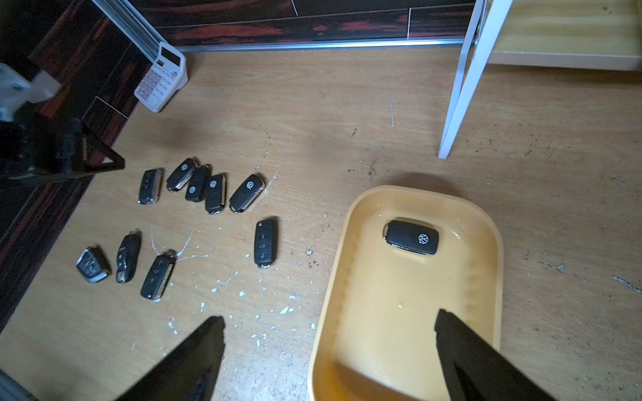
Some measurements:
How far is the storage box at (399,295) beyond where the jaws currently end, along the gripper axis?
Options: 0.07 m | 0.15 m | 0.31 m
0.15 m
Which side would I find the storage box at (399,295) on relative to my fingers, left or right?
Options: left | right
right
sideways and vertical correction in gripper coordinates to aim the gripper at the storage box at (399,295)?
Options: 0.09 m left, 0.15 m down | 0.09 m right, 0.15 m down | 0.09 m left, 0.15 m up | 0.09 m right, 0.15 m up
0.09 m right, 0.15 m down
